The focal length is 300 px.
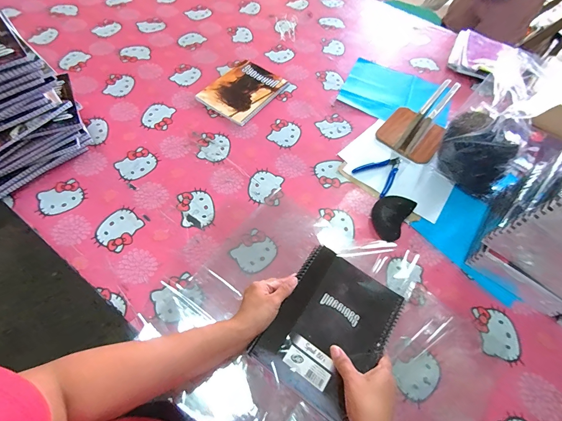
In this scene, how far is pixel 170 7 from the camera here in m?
0.94

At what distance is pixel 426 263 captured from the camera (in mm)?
566

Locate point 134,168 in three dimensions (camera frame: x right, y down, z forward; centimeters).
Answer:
(-31.1, -8.9, 61.6)

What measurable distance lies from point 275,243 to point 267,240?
17mm

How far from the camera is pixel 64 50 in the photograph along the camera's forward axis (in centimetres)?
77.9

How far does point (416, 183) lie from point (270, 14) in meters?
0.72

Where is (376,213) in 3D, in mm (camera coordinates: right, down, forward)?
(189, 7, 587)

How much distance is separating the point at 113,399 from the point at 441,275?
0.54 m

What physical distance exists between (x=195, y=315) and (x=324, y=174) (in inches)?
15.00

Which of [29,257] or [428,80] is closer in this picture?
[428,80]

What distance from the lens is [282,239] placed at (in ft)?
1.84

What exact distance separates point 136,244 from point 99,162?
21.8 cm

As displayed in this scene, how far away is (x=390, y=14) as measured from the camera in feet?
3.31

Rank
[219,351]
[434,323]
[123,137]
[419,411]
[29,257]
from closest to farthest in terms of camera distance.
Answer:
1. [219,351]
2. [419,411]
3. [434,323]
4. [123,137]
5. [29,257]

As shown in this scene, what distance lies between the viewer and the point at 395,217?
1.882 feet

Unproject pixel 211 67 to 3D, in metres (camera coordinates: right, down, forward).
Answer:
(-0.191, -0.391, 0.795)

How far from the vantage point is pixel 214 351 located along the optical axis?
0.38 meters

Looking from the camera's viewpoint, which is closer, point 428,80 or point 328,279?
point 328,279

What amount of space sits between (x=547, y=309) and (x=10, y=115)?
97.2cm

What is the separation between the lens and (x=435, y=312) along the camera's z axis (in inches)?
20.41

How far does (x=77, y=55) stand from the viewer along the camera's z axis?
30.44 inches

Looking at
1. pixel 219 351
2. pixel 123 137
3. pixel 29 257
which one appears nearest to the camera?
pixel 219 351

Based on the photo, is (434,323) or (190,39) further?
(190,39)
